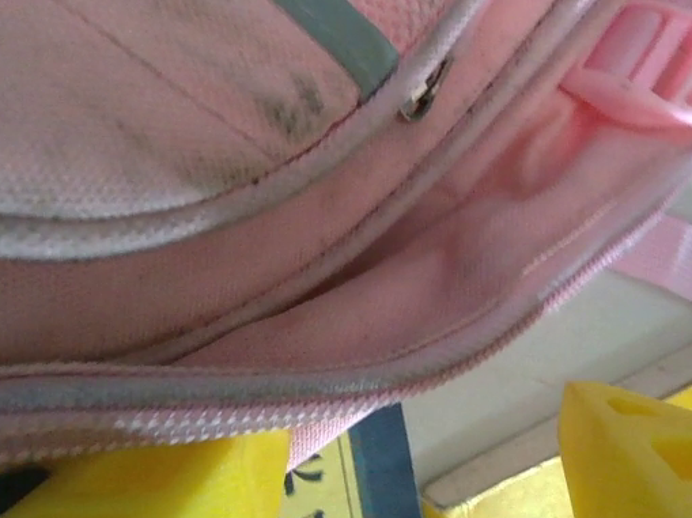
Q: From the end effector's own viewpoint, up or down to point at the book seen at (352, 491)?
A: Down
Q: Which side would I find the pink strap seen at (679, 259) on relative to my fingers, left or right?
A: Right
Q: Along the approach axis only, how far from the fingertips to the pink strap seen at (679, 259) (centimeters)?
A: Approx. 10.4cm
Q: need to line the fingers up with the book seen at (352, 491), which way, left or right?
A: Left
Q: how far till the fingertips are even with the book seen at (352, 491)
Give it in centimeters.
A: Approx. 1.8cm
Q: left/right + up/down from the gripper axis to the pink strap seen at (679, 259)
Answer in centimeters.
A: 9.8cm right / 3.1cm down
